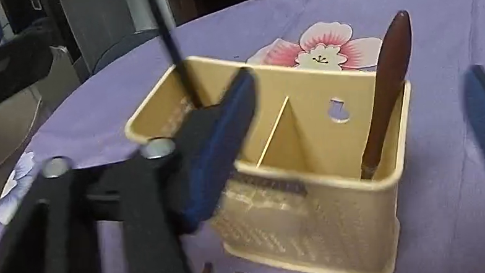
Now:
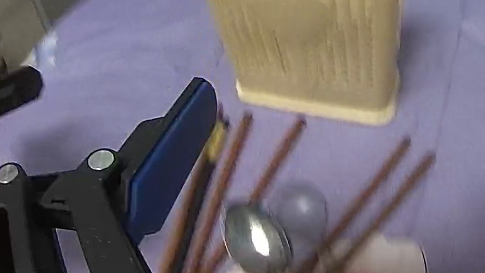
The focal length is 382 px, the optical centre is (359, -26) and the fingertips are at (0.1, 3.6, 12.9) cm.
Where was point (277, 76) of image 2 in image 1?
[265, 246]
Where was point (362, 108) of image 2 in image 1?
[360, 270]
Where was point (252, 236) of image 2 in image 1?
out of view
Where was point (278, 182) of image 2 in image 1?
out of view
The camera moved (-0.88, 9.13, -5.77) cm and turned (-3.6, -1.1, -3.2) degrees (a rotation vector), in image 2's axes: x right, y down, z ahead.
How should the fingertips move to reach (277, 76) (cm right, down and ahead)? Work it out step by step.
In image 1: (265, 246)
Lens distortion: too large to triangulate
Estimated depth ≈ 27.3 cm
Right of the camera ≈ -6.1 cm
Down from the camera ≈ 7.6 cm
Offset = (right, down, depth) - fingertips = (-6.1, 7.6, 27.3) - (0.1, 3.6, 12.9) = (-6.2, 4.0, 14.4) cm
If I closed now, would that point be between the fingertips? no
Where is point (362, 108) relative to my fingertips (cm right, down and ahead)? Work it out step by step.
In image 1: (360, 270)
Lens distortion: too large to triangulate
Estimated depth ≈ 27.2 cm
Right of the camera ≈ 0.2 cm
Down from the camera ≈ 9.9 cm
Offset = (right, down, depth) - fingertips = (0.2, 9.9, 27.2) - (0.1, 3.6, 12.9) = (0.1, 6.3, 14.3) cm
If I closed now, would that point be between the fingertips? no
